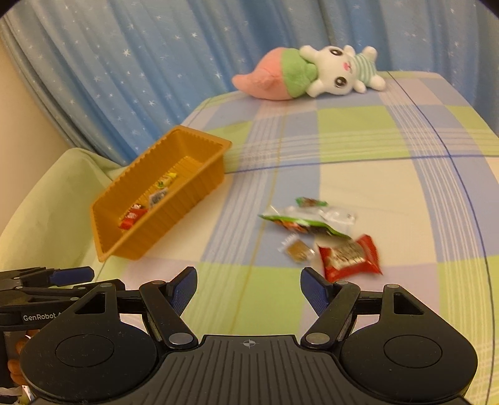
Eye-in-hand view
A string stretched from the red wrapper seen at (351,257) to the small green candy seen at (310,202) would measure 3.9 in.
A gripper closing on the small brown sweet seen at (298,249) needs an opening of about 1.0 in.
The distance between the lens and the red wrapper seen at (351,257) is 8.1 in.
